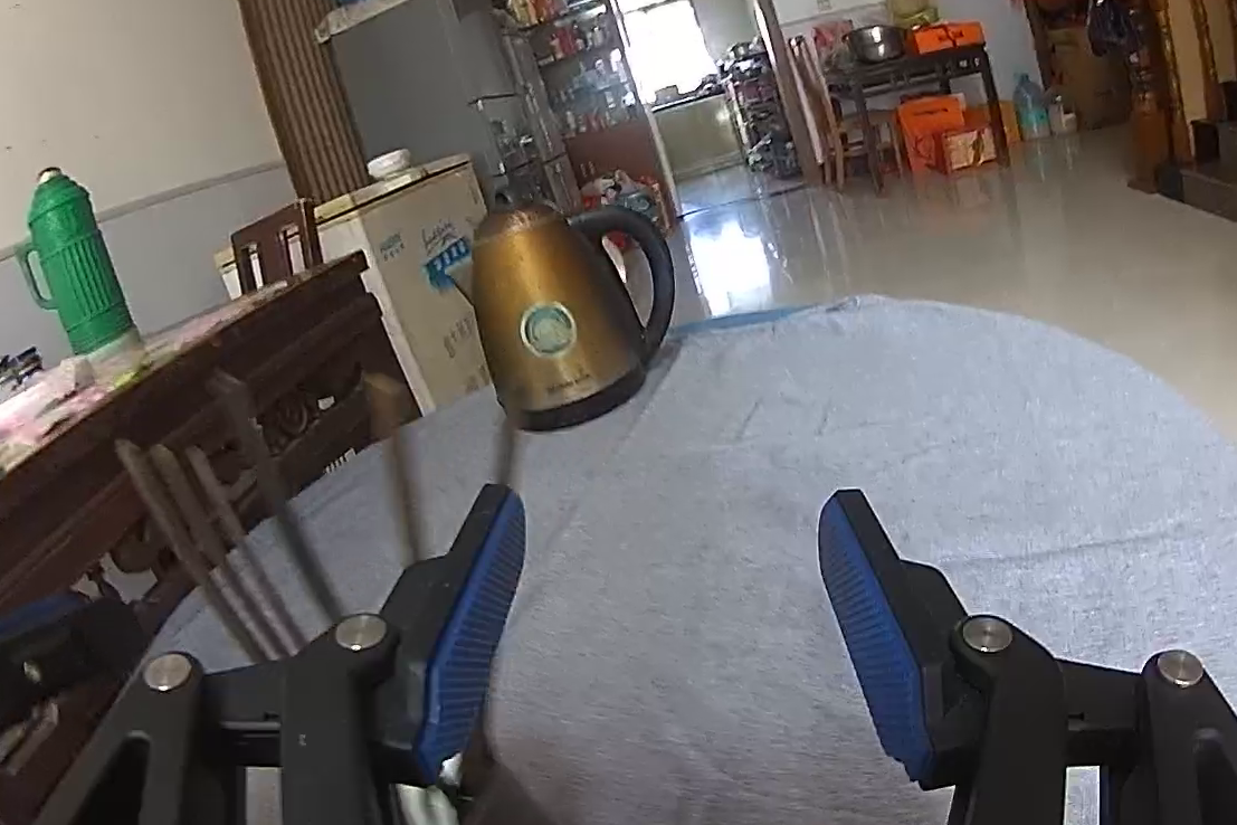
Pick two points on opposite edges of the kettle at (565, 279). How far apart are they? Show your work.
Physical size ≈ 21.1 cm
Endpoints: (534, 202), (616, 404)
Size in pixels = √((616 - 534)² + (404 - 202)²) = 218 px
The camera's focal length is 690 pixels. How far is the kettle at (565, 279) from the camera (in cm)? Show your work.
Distance = focal length · physical size / size in pixels = 690 · 21.1 / 218 = 66.8 cm
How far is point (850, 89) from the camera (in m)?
3.88
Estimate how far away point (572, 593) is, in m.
0.41
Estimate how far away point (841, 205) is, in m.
3.76
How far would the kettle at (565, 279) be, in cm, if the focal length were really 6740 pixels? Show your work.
Distance = focal length · physical size / size in pixels = 6740 · 21.1 / 218 = 652.4 cm
